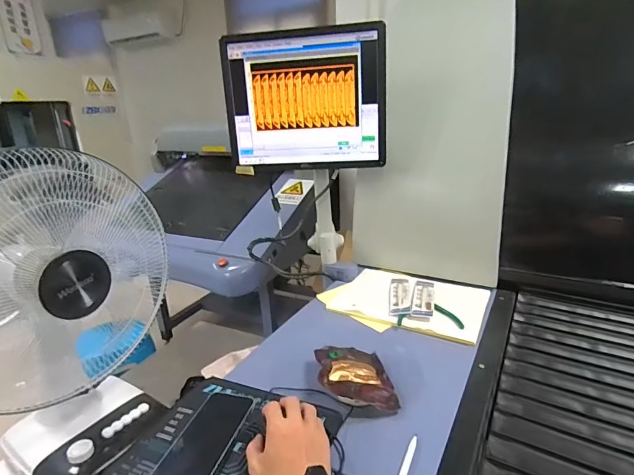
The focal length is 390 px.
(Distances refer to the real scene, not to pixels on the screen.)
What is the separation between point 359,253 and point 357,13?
116.6cm

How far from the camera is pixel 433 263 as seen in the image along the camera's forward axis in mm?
989

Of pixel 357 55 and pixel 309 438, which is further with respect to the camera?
pixel 357 55

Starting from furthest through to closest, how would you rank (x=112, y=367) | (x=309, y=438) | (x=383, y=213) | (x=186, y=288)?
(x=186, y=288) → (x=383, y=213) → (x=112, y=367) → (x=309, y=438)

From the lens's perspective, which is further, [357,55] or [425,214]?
[425,214]

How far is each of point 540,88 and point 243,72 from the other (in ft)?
2.17

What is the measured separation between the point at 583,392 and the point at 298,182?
1.44 m

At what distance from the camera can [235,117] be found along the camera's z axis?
91.2cm

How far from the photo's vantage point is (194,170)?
2.29m

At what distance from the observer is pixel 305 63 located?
33.69 inches

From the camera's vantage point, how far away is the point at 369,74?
0.84 m

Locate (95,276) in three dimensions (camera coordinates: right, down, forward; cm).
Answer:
(-41.9, 7.5, 73.4)

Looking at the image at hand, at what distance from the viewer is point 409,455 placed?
49.0cm

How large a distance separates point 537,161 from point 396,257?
1.321ft

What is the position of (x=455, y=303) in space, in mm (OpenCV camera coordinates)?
(298, 143, 836)

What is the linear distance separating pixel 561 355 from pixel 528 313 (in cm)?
13.9

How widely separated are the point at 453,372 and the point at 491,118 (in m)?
0.57

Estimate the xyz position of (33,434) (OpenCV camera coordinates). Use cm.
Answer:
(-60.3, 42.0, 82.6)

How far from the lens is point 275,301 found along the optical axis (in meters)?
1.91

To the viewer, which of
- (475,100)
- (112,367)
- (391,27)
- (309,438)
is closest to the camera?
(309,438)

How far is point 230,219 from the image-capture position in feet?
5.81

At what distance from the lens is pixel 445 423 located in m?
0.54

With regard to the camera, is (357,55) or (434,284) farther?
(434,284)
